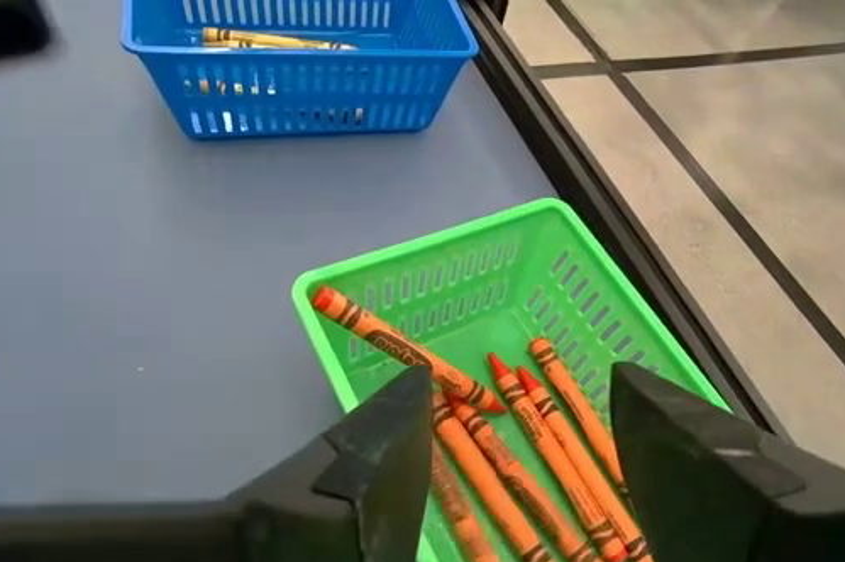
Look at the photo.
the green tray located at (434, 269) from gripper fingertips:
0.102 m
